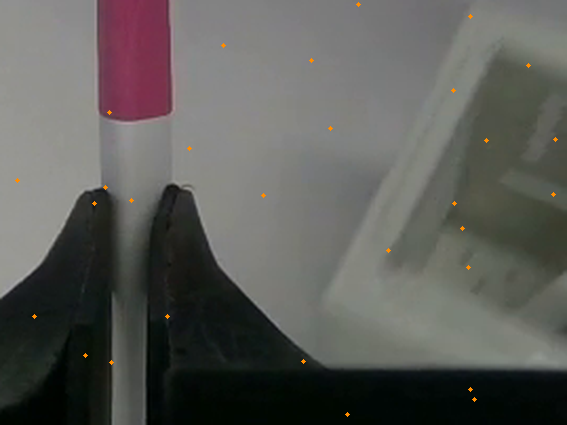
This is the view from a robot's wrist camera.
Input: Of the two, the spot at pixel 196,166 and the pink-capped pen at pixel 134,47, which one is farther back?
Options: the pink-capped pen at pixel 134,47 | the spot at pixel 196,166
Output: the spot at pixel 196,166
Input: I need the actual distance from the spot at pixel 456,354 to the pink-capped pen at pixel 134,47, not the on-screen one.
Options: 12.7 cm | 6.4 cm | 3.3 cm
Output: 12.7 cm
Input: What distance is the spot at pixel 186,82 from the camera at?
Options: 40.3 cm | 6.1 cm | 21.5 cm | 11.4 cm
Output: 40.3 cm
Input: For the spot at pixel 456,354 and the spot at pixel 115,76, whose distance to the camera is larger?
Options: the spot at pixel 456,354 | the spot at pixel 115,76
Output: the spot at pixel 456,354
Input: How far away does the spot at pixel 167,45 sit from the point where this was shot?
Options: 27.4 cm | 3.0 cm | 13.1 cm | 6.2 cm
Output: 13.1 cm
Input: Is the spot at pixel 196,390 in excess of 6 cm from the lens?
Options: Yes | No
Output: No
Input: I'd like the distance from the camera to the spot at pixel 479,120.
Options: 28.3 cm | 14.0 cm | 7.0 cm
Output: 28.3 cm
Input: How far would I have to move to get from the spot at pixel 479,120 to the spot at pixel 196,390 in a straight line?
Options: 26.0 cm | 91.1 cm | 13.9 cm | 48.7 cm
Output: 26.0 cm
